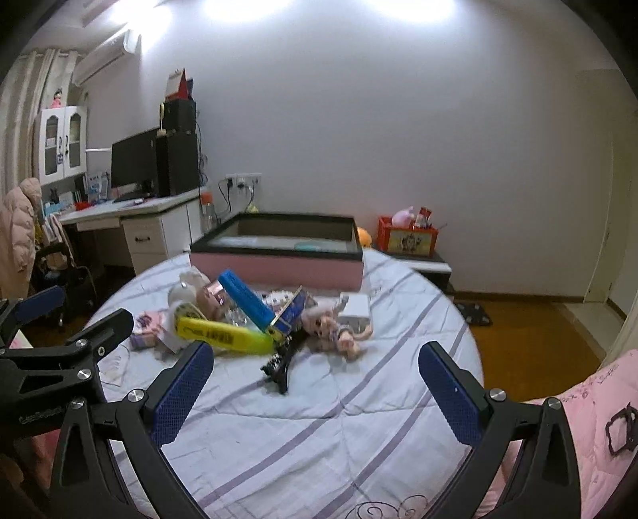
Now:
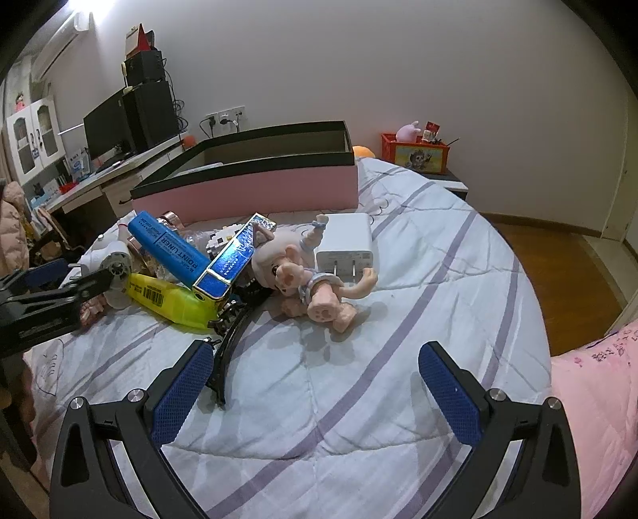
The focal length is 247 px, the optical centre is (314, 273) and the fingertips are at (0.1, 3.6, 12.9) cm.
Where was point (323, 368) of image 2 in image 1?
[342, 375]
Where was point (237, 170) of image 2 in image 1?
[284, 253]
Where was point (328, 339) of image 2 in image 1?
[344, 361]
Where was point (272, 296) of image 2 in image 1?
[309, 338]
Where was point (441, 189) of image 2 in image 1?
[419, 277]
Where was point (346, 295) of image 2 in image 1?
[355, 339]
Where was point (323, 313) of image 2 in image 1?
[346, 344]
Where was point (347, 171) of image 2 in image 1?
[357, 265]
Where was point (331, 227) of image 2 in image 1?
[349, 302]
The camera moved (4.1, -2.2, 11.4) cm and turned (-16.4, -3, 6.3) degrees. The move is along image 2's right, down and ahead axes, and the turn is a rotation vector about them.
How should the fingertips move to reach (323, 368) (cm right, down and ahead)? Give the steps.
In image 1: (342, 375)
Lens distortion: small
Without the rotation = (342, 375) rotated by (16.4, 3, -6.3) degrees = (359, 296)
Disparity in y = 296 - 368 = -72 px
Pixels from centre = 296 - 273 = 23 px
Depth = (focal length * move down - pixels from centre * move ahead) / disparity = (247 * (-2.2) - 23 * 11.4) / (-72) = (-543.4 - 262.2) / (-72) = -805.6 / (-72) = 11.2 cm
Right of the camera: about 0.4 cm
Down from the camera: about 4.6 cm
Offset = (right, down, depth) - fingertips = (0.4, 4.6, 11.2) - (0.1, 3.6, 12.9) = (0.3, 1.0, -1.7) cm
Would closing now pinch that exact spot? yes
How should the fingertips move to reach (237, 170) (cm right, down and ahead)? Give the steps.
In image 1: (284, 253)
Lens distortion: too large to triangulate
Depth: about 21.7 cm
Right of the camera: about -7.4 cm
Down from the camera: about -10.0 cm
Offset = (right, down, depth) - fingertips = (-7.4, -10.0, 21.7) - (0.1, 3.6, 12.9) = (-7.5, -13.6, 8.8) cm
Would closing now pinch that exact spot? no
